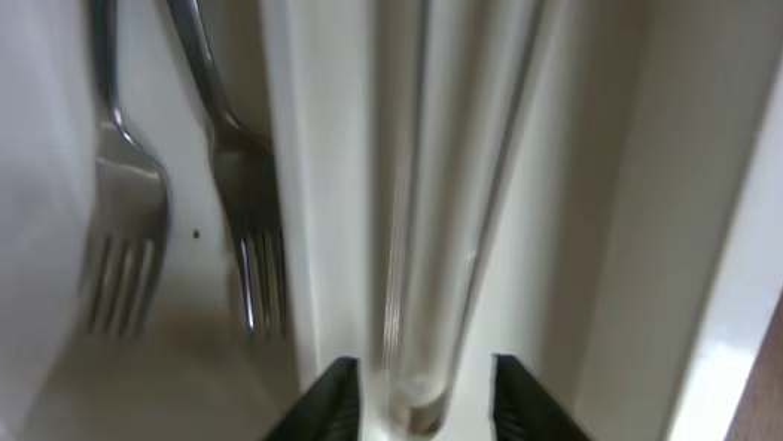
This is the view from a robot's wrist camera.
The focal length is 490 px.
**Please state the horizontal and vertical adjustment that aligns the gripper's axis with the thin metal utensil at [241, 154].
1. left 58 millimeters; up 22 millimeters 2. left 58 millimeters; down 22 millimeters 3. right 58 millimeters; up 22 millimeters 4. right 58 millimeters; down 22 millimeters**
1. left 58 millimeters; up 22 millimeters

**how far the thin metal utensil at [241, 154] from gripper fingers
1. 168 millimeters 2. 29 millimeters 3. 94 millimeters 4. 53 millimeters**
3. 94 millimeters

